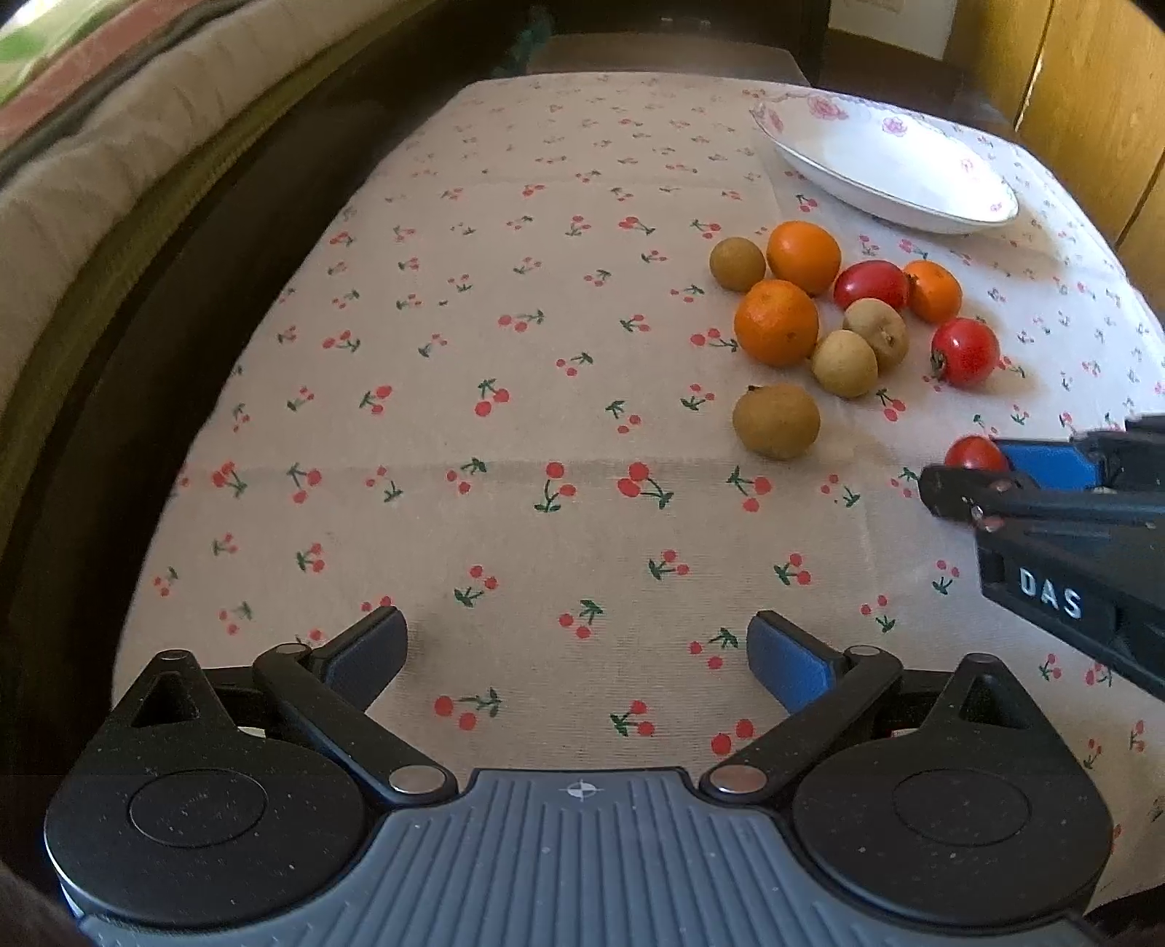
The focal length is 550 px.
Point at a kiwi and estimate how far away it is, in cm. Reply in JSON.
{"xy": [774, 419], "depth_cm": 17.2}
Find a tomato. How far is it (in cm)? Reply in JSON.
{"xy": [965, 350], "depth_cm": 18.6}
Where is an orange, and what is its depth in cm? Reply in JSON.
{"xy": [778, 323], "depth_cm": 18.8}
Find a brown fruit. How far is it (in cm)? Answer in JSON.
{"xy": [737, 264], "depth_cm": 21.8}
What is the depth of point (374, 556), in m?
0.17
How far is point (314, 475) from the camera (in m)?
0.19
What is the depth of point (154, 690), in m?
0.07
